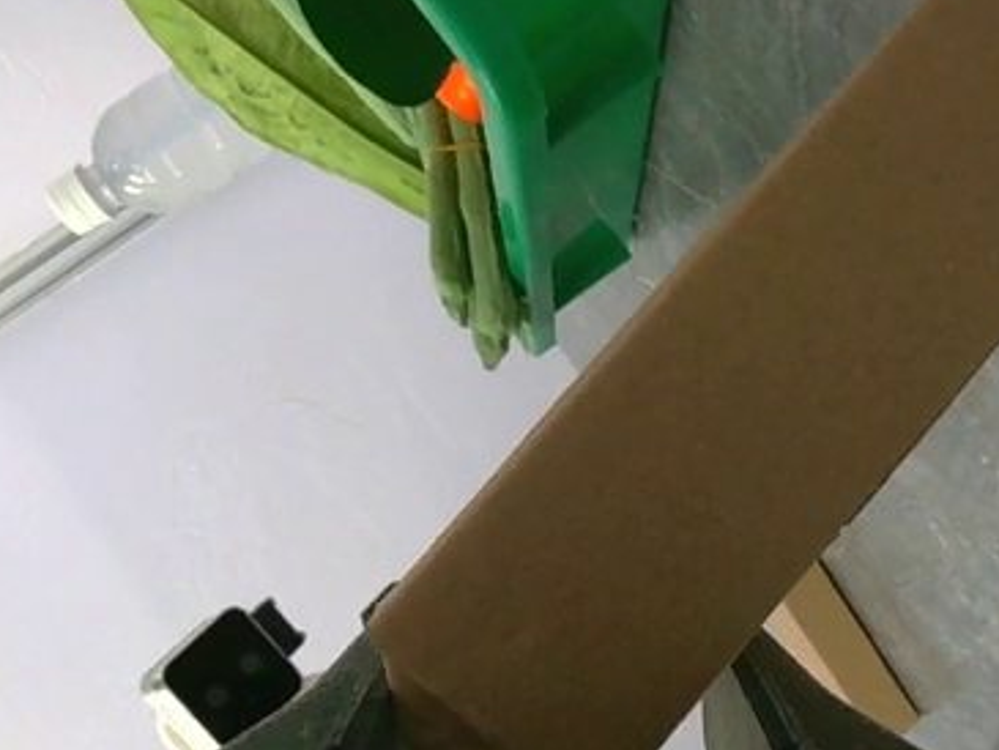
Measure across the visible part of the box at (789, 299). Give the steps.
Physical span ≈ 3.2 cm
Edge pixels: (712, 234), (932, 419)
Apparent span = √((932 - 712)² + (419 - 234)²) = 287 px
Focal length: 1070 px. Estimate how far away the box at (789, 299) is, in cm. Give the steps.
Distance = focal length × physical span / apparent span = 1070 × 3.2 / 287 = 11.9 cm
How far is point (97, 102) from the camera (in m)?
0.770
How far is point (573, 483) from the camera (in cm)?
11.6
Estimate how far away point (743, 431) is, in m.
0.117
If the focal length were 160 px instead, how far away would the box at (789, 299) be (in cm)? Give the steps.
Distance = focal length × physical span / apparent span = 160 × 3.2 / 287 = 1.8 cm
